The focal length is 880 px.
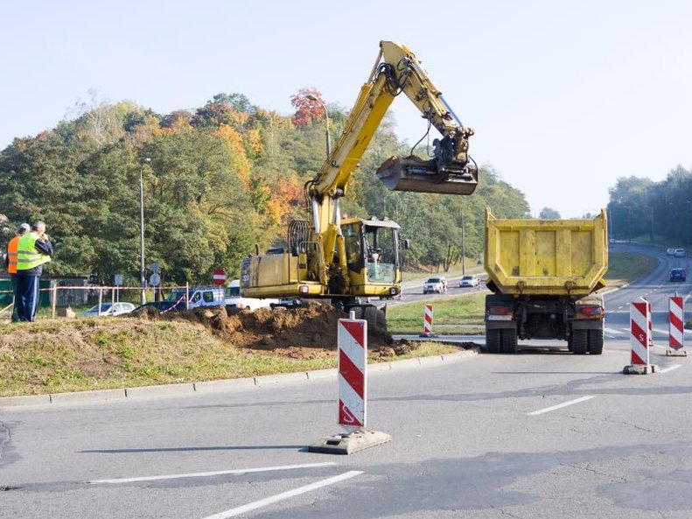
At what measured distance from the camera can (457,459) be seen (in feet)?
26.3

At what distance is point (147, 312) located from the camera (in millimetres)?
19212

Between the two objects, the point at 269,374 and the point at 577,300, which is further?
the point at 577,300

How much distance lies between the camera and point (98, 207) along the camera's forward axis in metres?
55.4

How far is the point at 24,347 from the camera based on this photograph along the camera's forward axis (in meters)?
14.3

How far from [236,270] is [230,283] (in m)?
3.55

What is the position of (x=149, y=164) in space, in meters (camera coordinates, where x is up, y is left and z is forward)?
(6.52, 13.58, 60.45)

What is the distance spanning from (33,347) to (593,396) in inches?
350

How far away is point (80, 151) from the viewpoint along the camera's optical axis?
59130 millimetres

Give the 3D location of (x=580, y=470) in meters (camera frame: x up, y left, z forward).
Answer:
(-1.81, -2.01, 7.51)

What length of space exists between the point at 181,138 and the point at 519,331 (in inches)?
1808

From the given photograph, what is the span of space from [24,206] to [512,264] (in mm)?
38351

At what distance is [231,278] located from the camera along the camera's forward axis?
66.4 meters

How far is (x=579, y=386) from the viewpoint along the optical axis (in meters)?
14.0

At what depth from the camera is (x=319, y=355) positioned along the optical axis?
1837 centimetres

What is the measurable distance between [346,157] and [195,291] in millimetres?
24182

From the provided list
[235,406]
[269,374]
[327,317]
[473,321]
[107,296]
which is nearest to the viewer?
[235,406]

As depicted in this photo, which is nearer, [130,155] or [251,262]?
[251,262]

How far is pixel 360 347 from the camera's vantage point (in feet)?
28.3

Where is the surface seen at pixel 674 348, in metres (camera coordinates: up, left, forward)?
(-2.10, -7.72, 20.59)

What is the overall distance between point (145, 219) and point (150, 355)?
42.9m

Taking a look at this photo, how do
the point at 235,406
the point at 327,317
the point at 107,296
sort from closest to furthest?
the point at 235,406
the point at 327,317
the point at 107,296

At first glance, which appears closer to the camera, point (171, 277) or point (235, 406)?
point (235, 406)
